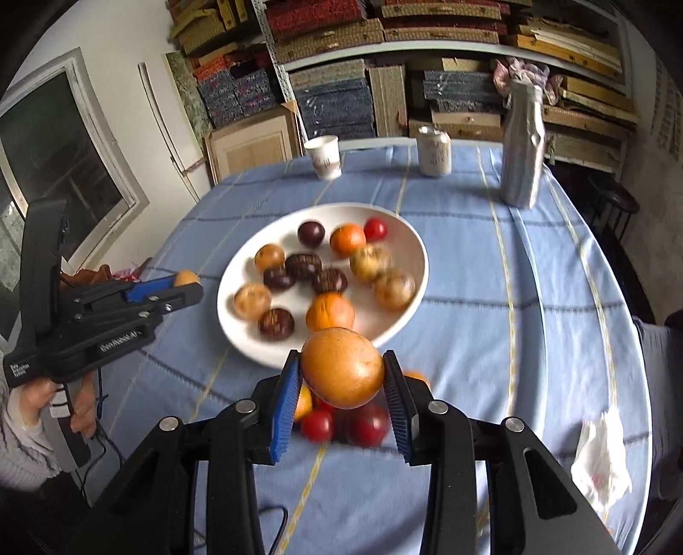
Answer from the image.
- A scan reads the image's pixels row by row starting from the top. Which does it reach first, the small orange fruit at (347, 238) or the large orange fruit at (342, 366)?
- the small orange fruit
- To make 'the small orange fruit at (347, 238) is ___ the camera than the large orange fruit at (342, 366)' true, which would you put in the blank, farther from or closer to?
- farther from
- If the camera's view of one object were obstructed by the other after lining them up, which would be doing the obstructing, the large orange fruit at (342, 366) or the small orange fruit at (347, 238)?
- the large orange fruit
